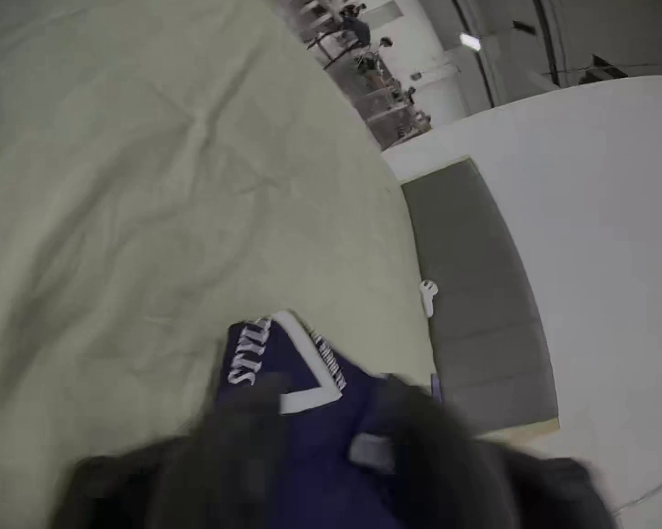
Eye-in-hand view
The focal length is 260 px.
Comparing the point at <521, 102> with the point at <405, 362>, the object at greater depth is the point at <521, 102>.
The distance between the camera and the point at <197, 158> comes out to 19.9cm.
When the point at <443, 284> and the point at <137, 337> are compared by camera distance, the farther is the point at <443, 284>.
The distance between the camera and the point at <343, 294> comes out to 35.6cm.
